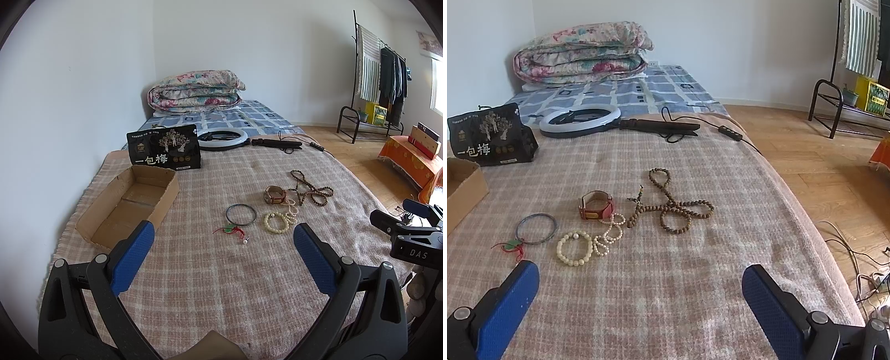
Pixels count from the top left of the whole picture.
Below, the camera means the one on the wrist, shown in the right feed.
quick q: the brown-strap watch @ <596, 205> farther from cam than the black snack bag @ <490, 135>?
no
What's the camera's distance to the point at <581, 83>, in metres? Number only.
1.182
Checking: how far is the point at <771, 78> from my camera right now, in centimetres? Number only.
176.2
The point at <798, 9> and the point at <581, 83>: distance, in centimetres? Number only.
178.0
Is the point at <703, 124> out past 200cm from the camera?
no
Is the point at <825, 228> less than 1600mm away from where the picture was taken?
yes
